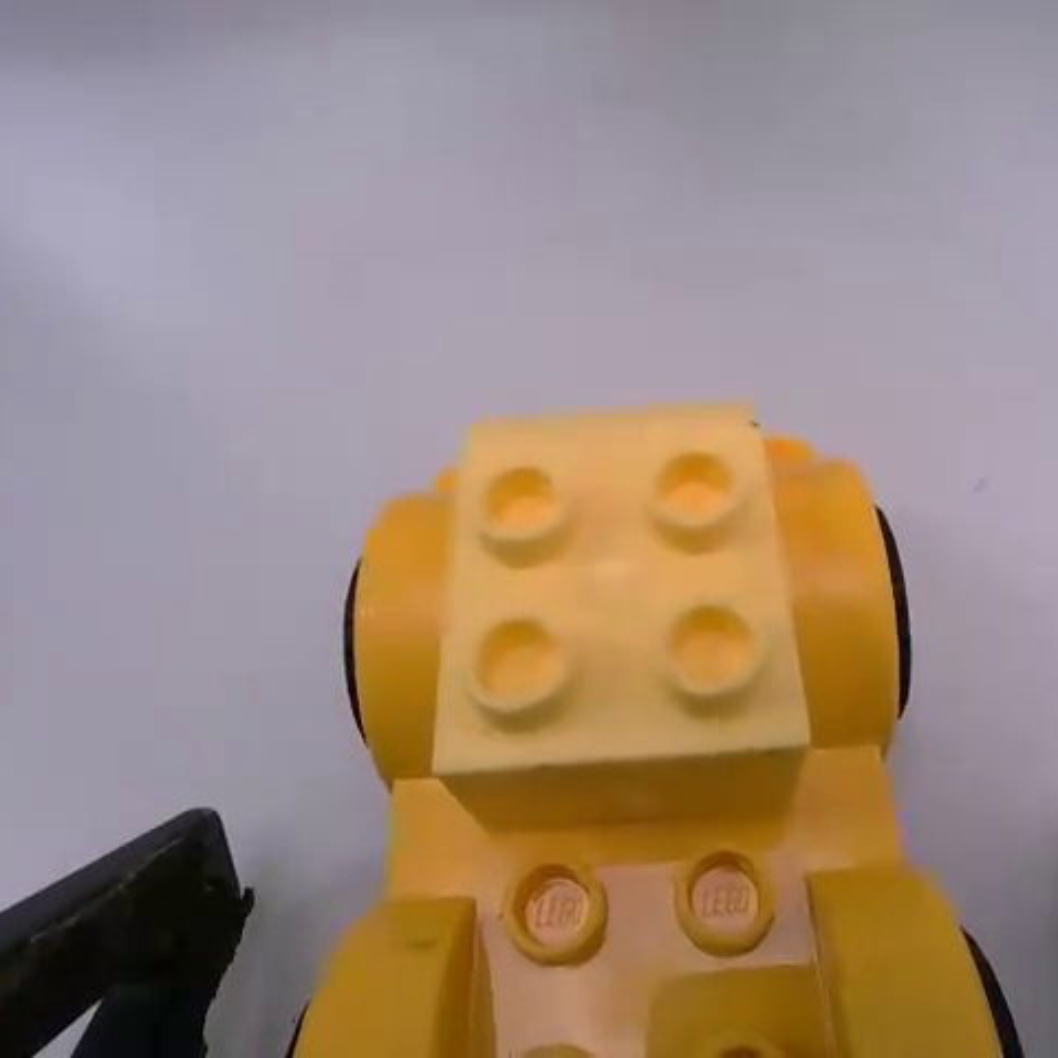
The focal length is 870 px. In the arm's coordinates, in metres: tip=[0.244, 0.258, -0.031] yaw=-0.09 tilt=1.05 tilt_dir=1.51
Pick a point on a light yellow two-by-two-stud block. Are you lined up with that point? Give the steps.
Light yellow two-by-two-stud block: pixel (616, 585)
Where the gripper would land if lowered straight down: (657, 856)
Gap right in the image: about -0.002 m
Gap up in the image: about 0.017 m
Image right, in the arm's axes = (cos(yaw), sin(yaw)) = (cos(-0.09), sin(-0.09)) = (0.996, -0.090)
Image up, in the arm's axes = (-sin(yaw), cos(yaw)) = (0.090, 0.996)
Move = gap right * image right + gap up * image up = -0.002 * (0.996, -0.090) + 0.017 * (0.090, 0.996) = (0.000, 0.017) m
New position = tip + move = (0.244, 0.258) + (0.000, 0.017) = (0.244, 0.275) m
Distance to move = sqrt(0.000^2 + 0.017^2) = 0.017 m
Lined up (within 0.02 m)? 0.017 < 0.02, so yes
